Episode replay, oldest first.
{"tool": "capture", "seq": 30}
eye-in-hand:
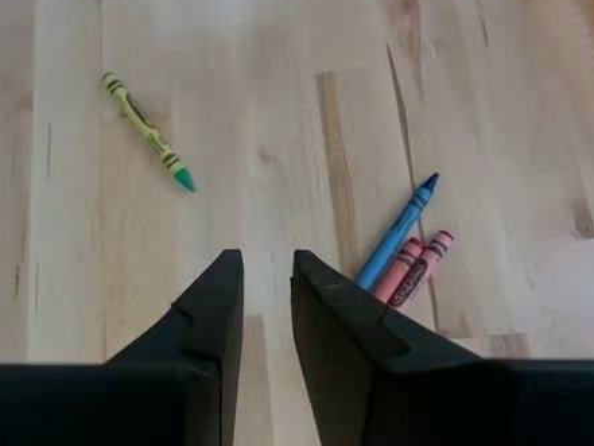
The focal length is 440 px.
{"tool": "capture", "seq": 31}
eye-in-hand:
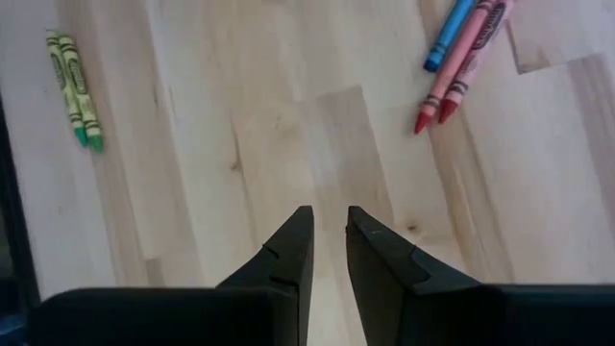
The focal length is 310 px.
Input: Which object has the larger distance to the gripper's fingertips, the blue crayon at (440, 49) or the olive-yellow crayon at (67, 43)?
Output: The olive-yellow crayon.
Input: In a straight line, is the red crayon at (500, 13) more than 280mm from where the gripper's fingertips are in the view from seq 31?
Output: No.
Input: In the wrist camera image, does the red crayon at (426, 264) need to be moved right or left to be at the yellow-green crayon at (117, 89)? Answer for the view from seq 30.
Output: Left.
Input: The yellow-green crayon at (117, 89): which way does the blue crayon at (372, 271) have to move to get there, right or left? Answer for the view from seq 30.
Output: Left.
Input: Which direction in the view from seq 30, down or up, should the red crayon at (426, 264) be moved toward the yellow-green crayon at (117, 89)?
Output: Up.
